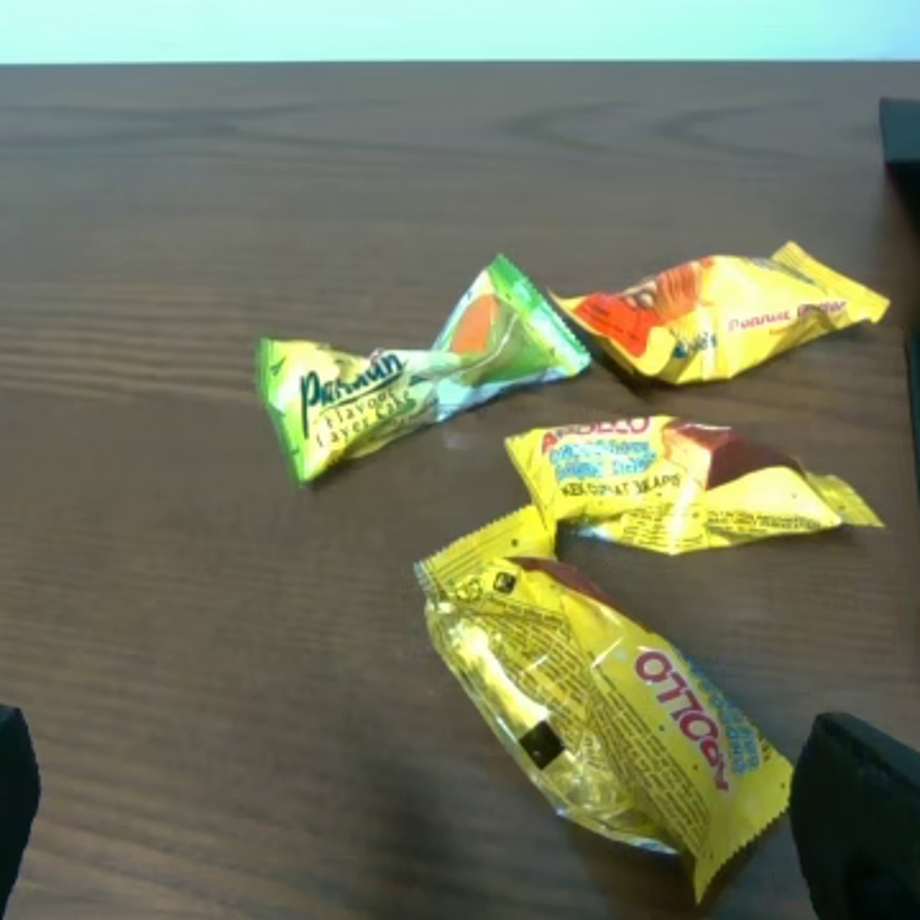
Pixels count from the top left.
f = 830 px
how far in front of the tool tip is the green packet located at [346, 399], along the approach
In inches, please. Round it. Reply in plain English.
In the gripper's forward direction, the gap from the tips to the green packet located at [346, 399] measures 8 inches.
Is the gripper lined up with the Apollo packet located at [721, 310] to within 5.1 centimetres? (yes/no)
no
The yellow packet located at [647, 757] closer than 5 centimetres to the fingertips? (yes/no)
no
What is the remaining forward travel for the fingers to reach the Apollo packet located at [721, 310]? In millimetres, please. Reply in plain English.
The approach depth from the fingertips to the Apollo packet located at [721, 310] is about 234 millimetres.
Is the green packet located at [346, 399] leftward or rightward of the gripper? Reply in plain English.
Compared with the jaws, the green packet located at [346, 399] is off to the left.
